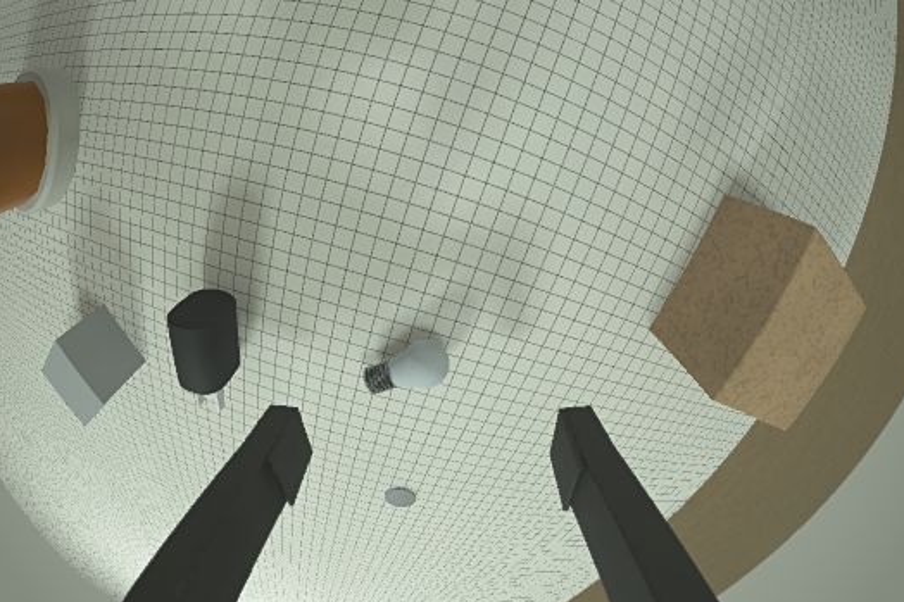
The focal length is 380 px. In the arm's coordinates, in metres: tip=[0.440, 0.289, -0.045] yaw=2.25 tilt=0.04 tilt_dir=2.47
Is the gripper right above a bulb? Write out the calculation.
Bulb: pixel (409, 368)
Where the gripper would land: (429, 364)
Error right in the picture ≈ -0.008 m
Error up in the picture ≈ -0.002 m
Picture right, in the arm's axes = (cos(yaw), sin(yaw)) = (cos(2.25), sin(2.25)) = (-0.628, 0.778)
Picture up, in the arm's axes = (-sin(yaw), cos(yaw)) = (-0.778, -0.628)
Move = error right × picture right + error up × picture up = -0.008 × (-0.628, 0.778) + (-0.002) × (-0.778, -0.628) = (0.007, -0.005) m
Goal = tip + move = (0.440, 0.289) + (0.007, -0.005) = (0.447, 0.284) m
Distance to move = √(0.007² + (-0.005)²) = 0.009 m
Lined up (within 0.02 m)? 0.009 < 0.02, so yes
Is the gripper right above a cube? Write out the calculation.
Cube: pixel (92, 363)
Where the gripper would land: (429, 364)
Error right in the picture ≈ -0.191 m
Error up in the picture ≈ 0.005 m
Picture right, in the arm's axes = (cos(yaw), sin(yaw)) = (cos(2.25), sin(2.25)) = (-0.628, 0.778)
Picture up, in the arm's axes = (-sin(yaw), cos(yaw)) = (-0.778, -0.628)
Move = error right × picture right + error up × picture up = -0.191 × (-0.628, 0.778) + 0.005 × (-0.778, -0.628) = (0.116, -0.152) m
Goal = tip + move = (0.440, 0.289) + (0.116, -0.152) = (0.556, 0.137) m
Distance to move = √(0.116² + (-0.152)²) = 0.191 m
Lined up (within 0.02 m)? 0.191 ≥ 0.02, so no
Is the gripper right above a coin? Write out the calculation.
Coin: pixel (401, 497)
Where the gripper would land: (429, 364)
Error right in the picture ≈ -0.025 m
Error up in the picture ≈ -0.120 m
Picture right, in the arm's axes = (cos(yaw), sin(yaw)) = (cos(2.25), sin(2.25)) = (-0.628, 0.778)
Picture up, in the arm's axes = (-sin(yaw), cos(yaw)) = (-0.778, -0.628)
Move = error right × picture right + error up × picture up = -0.025 × (-0.628, 0.778) + (-0.120) × (-0.778, -0.628) = (0.109, 0.056) m
Goal = tip + move = (0.440, 0.289) + (0.109, 0.056) = (0.549, 0.345) m
Distance to move = √(0.109² + 0.056²) = 0.123 m
Lined up (within 0.02 m)? 0.123 ≥ 0.02, so no
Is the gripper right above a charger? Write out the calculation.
Charger: pixel (206, 342)
Where the gripper would land: (429, 364)
Error right in the picture ≈ -0.094 m
Error up in the picture ≈ 0.021 m
Picture right, in the arm's axes = (cos(yaw), sin(yaw)) = (cos(2.25), sin(2.25)) = (-0.628, 0.778)
Picture up, in the arm's axes = (-sin(yaw), cos(yaw)) = (-0.778, -0.628)
Move = error right × picture right + error up × picture up = -0.094 × (-0.628, 0.778) + 0.021 × (-0.778, -0.628) = (0.043, -0.086) m
Goal = tip + move = (0.440, 0.289) + (0.043, -0.086) = (0.483, 0.203) m
Distance to move = √(0.043² + (-0.086)²) = 0.096 m
Lined up (within 0.02 m)? 0.096 ≥ 0.02, so no
